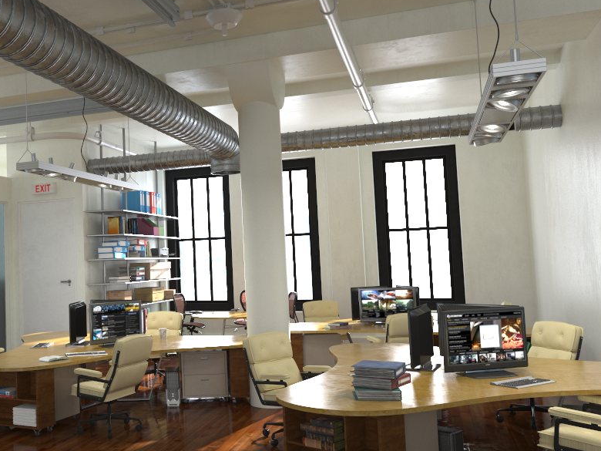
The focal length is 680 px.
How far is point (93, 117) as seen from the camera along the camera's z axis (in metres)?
11.4

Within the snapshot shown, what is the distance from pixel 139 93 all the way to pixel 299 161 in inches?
347

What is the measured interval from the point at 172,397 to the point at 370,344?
245 centimetres

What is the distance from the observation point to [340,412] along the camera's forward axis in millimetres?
4778

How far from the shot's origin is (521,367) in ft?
21.9

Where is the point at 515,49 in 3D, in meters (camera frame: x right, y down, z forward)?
(1.36, -1.15, 4.88)

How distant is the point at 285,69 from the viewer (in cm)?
875

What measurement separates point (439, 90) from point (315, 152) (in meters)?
3.68

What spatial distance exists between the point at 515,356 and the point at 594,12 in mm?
3701

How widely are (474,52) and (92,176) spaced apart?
16.0 feet

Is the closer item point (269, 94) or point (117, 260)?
point (269, 94)

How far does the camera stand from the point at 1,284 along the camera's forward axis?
11.9 metres

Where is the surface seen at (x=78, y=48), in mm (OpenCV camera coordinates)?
(-1770, -1448, 5310)

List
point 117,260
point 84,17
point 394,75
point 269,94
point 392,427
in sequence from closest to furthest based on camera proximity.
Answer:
point 392,427 < point 84,17 < point 269,94 < point 394,75 < point 117,260

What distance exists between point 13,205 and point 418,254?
1344cm

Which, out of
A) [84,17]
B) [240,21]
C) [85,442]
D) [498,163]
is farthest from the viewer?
[498,163]

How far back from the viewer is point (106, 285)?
12818 mm

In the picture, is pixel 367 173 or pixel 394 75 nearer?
pixel 394 75

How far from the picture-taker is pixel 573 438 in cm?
517

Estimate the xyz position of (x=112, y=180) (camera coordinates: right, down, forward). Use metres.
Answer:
(-2.57, -0.63, 9.22)

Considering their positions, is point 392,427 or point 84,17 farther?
point 84,17

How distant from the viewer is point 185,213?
21186 millimetres

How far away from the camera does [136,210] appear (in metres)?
13.4
